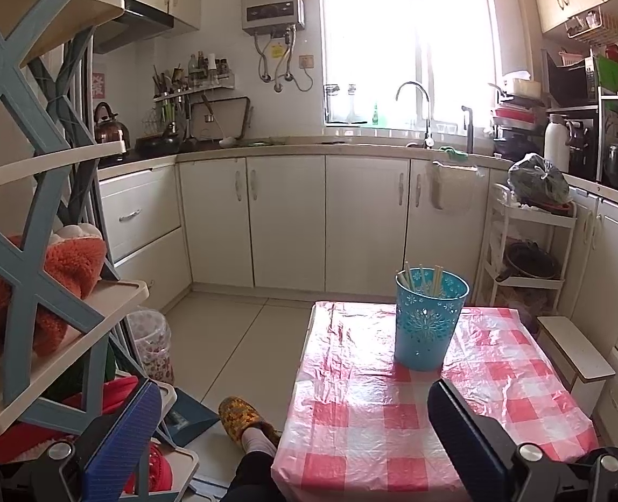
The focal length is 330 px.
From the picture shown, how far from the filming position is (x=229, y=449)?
82.8cm

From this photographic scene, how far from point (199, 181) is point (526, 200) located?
145.9cm

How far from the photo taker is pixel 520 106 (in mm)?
1351

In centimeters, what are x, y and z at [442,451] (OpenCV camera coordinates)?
(19.4, 27.5, 37.7)

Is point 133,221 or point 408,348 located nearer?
point 408,348

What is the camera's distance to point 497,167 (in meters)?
1.270

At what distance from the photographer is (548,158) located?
1.246 m

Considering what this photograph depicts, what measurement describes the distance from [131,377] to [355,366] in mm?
392

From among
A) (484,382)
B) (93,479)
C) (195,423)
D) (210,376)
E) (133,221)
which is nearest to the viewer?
(93,479)

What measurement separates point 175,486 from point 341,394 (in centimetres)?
31.4

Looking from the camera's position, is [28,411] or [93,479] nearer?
[93,479]

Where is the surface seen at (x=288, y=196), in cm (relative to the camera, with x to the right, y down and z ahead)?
(-9.3, -25.0, 150.8)

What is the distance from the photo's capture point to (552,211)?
1046 millimetres

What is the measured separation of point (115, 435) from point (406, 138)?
1.999 m

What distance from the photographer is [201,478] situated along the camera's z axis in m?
0.719

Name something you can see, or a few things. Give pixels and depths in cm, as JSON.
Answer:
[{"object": "blue-and-cream shoe rack", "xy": [26, 240], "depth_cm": 17.8}]

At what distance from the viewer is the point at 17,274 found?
169 millimetres

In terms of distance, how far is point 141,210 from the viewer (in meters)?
1.302
